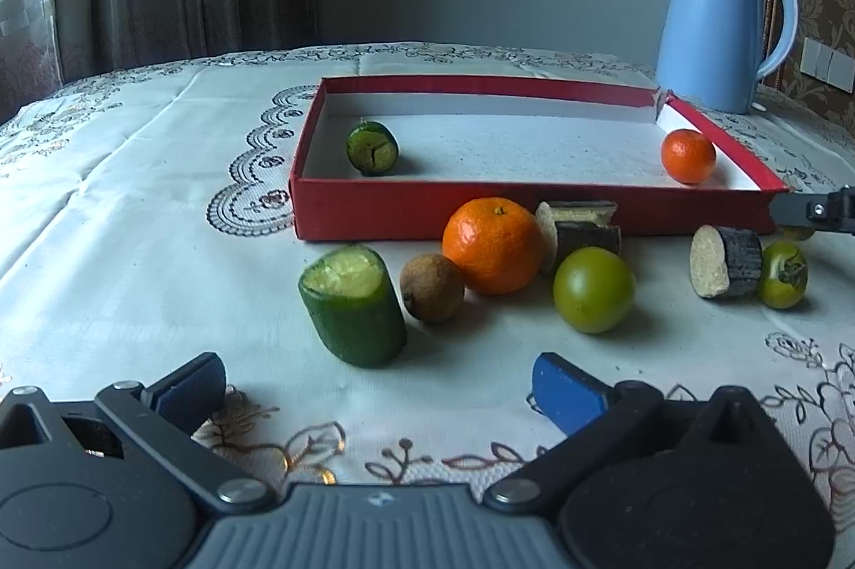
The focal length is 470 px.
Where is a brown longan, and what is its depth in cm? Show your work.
Pixel: (431, 287)
Edge pixels: (420, 254), (445, 321)
Apparent size = sqrt((445 - 420)^2 + (321 - 254)^2) = 72 px
True size ≈ 2.7 cm
Depth = focal length * true size / apparent size = 470 * 2.7 / 72 = 17.6 cm
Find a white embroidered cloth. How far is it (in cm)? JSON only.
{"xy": [81, 223], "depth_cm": 24.6}
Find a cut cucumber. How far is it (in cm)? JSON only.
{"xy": [354, 306], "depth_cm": 14.9}
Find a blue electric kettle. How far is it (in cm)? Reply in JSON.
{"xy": [713, 26], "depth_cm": 43.1}
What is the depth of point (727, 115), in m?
0.461
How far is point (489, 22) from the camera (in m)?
1.128
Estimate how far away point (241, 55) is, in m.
0.617
